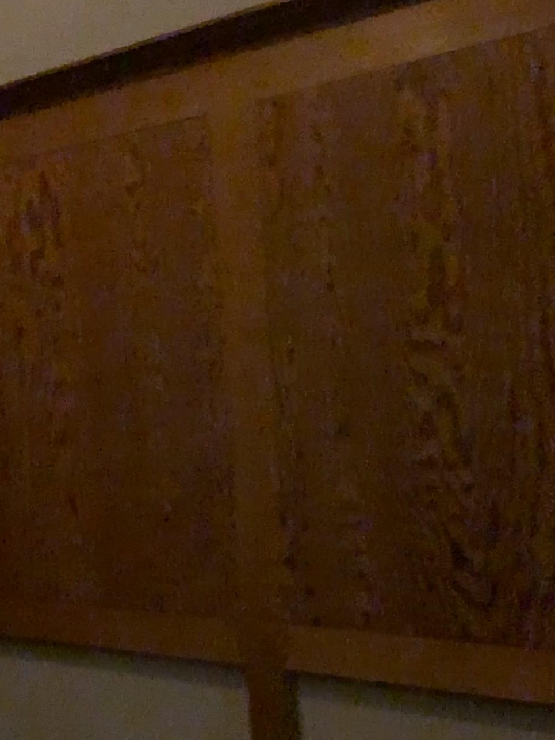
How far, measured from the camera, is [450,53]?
1.75m

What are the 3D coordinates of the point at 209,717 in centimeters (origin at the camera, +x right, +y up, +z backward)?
(-16, -81, -212)

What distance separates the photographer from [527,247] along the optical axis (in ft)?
5.48

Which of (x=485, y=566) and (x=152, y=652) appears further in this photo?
(x=152, y=652)

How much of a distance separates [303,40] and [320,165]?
255 mm

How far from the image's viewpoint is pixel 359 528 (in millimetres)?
1863

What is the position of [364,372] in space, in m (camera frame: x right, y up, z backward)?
(0.17, -0.01, -1.85)

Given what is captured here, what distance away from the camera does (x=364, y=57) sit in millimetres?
1841

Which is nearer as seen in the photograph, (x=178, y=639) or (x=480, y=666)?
(x=480, y=666)

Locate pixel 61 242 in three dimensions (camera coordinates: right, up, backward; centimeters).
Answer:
(-52, 31, -227)

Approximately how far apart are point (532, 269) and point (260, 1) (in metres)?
0.85

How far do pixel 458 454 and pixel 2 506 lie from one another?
1.27 m

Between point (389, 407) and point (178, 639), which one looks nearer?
point (389, 407)

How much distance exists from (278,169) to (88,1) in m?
0.71

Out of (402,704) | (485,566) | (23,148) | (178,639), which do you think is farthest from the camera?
(23,148)

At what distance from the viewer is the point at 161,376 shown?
2119 mm

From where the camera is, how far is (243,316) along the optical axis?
2.00 metres

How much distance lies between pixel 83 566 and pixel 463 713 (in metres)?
0.99

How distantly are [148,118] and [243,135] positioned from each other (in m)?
0.27

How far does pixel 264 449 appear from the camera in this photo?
1982mm

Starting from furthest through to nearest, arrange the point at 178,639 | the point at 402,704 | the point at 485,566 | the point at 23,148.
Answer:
the point at 23,148
the point at 178,639
the point at 402,704
the point at 485,566

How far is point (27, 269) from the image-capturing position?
234 cm

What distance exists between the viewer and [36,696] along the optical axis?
2412mm
